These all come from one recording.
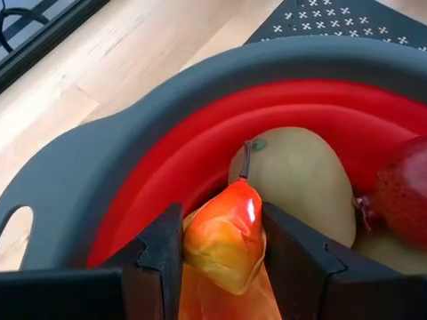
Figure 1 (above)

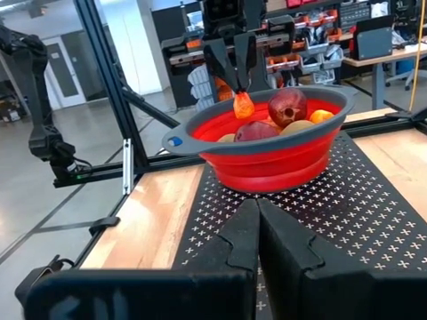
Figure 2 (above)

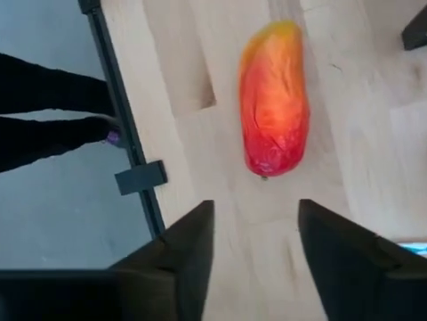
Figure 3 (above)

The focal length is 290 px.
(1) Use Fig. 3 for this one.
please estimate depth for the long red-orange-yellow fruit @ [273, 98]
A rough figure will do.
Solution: 0.21 metres
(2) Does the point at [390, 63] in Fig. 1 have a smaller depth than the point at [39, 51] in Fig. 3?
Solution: Yes
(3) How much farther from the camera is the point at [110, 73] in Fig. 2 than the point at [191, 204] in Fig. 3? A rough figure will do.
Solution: 0.42 metres
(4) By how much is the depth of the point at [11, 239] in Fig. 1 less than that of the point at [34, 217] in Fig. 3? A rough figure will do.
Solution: 1.12 metres
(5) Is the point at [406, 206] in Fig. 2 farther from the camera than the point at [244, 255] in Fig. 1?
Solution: Yes
